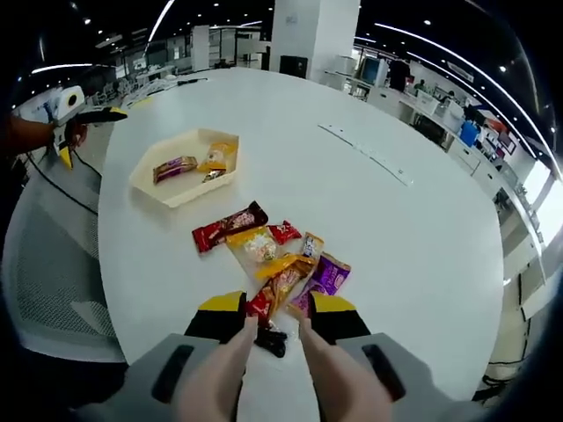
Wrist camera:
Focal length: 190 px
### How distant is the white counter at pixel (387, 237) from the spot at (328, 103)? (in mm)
646 millimetres.

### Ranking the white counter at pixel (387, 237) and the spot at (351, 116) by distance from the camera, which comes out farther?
The spot at (351, 116).

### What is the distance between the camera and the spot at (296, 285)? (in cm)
19.1 centimetres.

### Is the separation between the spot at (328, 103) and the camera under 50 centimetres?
No.

